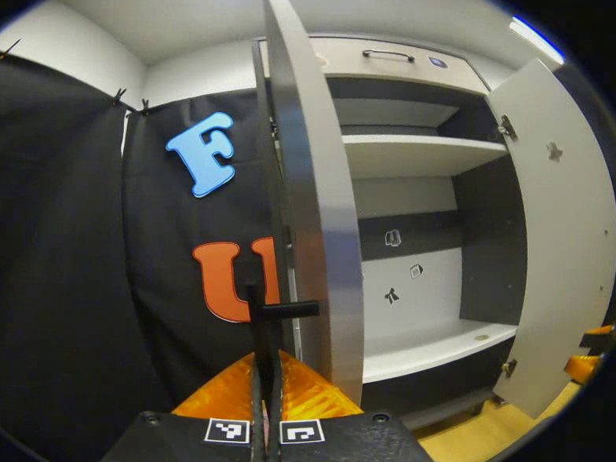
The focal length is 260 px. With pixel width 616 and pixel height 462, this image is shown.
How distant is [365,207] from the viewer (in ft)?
1.906

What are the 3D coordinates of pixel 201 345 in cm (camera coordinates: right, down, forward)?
(-32.9, 41.1, 66.3)

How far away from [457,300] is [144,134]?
1.214 meters

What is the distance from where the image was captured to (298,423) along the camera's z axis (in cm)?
6.1

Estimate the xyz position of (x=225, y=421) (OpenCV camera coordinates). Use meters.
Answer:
(-0.025, 0.073, 0.057)

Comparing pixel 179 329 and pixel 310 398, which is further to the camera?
pixel 179 329

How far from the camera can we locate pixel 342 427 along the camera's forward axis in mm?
58

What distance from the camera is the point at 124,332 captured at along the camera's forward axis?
53.1 centimetres

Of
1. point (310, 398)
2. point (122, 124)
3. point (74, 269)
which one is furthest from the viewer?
point (122, 124)

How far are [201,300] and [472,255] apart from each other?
786 millimetres

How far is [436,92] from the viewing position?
0.367 m

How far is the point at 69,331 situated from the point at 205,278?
1.472 feet

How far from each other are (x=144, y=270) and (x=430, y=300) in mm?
845

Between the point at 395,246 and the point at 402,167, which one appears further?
the point at 395,246

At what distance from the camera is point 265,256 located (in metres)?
0.743

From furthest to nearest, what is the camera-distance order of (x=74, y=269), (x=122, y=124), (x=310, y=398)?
1. (x=122, y=124)
2. (x=74, y=269)
3. (x=310, y=398)

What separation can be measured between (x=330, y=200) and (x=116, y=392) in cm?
79.4

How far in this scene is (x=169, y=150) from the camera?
0.742 m

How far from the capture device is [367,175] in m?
0.524

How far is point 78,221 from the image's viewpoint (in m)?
0.462

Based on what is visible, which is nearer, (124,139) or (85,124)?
(85,124)

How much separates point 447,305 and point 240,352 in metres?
0.638

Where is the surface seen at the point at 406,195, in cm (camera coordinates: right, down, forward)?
(24.3, -10.0, 58.1)
